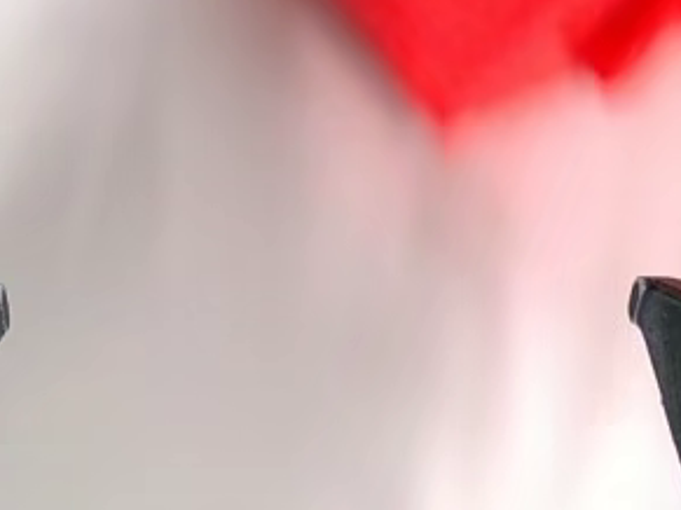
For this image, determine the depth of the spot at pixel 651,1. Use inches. Roughly 7 in from the viewpoint.
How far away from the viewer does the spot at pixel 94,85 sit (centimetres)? It's about 20 cm away.
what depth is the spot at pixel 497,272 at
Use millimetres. 193 mm, roughly.
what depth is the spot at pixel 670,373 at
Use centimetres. Around 10 cm.
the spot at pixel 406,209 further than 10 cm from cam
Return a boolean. true
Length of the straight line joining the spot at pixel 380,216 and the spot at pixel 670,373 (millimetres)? I get 100 mm.
